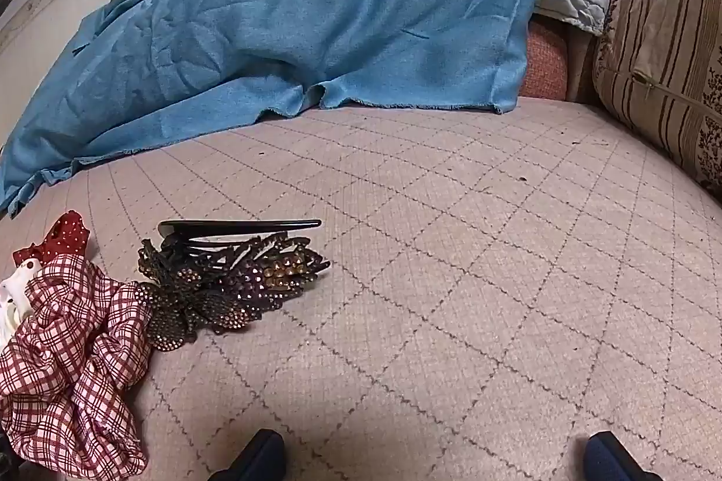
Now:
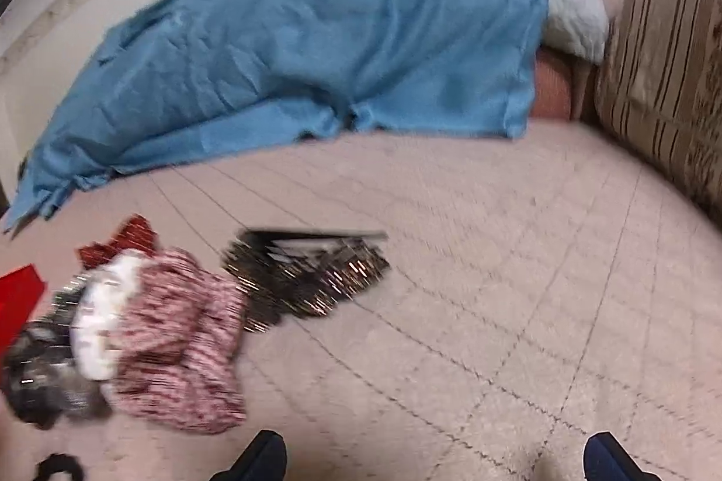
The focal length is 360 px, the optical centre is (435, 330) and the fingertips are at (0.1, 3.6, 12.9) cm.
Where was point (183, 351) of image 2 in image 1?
[70, 384]
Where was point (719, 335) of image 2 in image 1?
out of view
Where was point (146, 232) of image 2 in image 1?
[78, 229]
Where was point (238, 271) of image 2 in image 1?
[152, 274]
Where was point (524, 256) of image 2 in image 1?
[509, 245]
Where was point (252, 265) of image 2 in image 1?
[158, 268]
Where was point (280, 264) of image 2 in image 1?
[185, 267]
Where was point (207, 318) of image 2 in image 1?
[103, 340]
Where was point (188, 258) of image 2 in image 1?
[82, 267]
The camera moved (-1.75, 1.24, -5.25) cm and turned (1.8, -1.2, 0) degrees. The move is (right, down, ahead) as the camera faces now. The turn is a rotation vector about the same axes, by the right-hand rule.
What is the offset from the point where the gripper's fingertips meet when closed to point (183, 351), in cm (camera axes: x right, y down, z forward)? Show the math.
Same point in image 1: (70, 384)
Lens distortion: too large to triangulate
Estimated depth ≈ 12.8 cm
Right of the camera ≈ -10.9 cm
Down from the camera ≈ 0.9 cm
Offset = (right, down, depth) − fingertips = (-10.9, 0.9, 12.8) − (0.1, 3.6, 12.9) = (-11.0, -2.7, -0.1) cm
Would the fingertips close on that exact spot? no
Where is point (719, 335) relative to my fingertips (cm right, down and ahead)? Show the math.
Same point in image 1: out of view, so can't triangulate
Estimated depth ≈ 19.3 cm
Right of the camera ≈ 19.9 cm
Down from the camera ≈ 0.3 cm
Offset = (right, down, depth) − fingertips = (19.9, 0.3, 19.3) − (0.1, 3.6, 12.9) = (19.8, -3.3, 6.4) cm
Would the fingertips close on that exact spot? no
